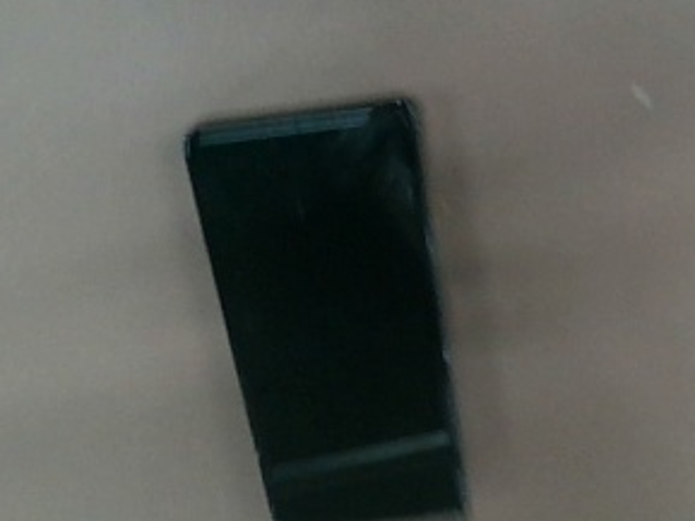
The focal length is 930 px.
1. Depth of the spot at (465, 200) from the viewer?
301 millimetres
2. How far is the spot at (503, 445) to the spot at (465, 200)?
97 millimetres
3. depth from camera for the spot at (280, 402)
321 millimetres
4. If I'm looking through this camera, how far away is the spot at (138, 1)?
281 millimetres
